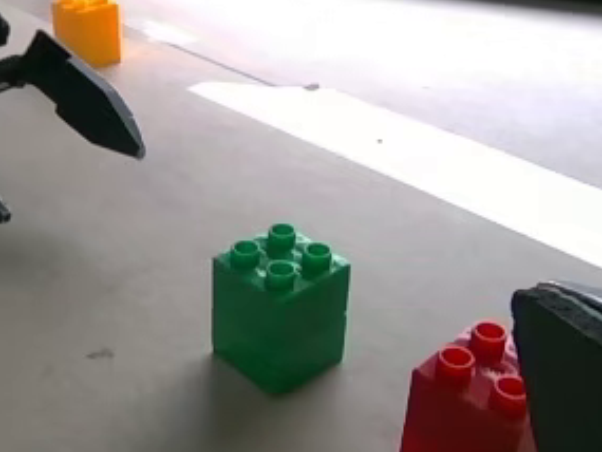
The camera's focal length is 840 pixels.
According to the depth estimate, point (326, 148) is 42.5 centimeters from the camera.
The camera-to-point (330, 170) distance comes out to 40.4 centimeters.
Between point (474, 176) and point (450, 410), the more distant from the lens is point (474, 176).
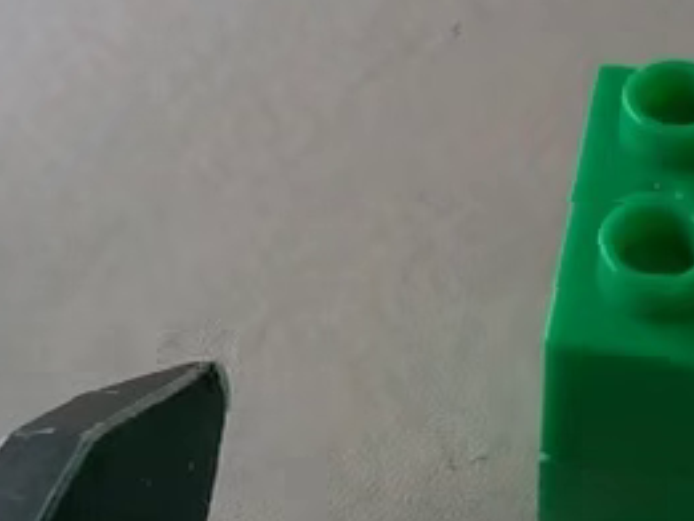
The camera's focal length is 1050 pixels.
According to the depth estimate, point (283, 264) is 14.5 centimeters from the camera.
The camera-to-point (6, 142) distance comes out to 16.7 centimeters.
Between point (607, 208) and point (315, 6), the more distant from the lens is point (315, 6).
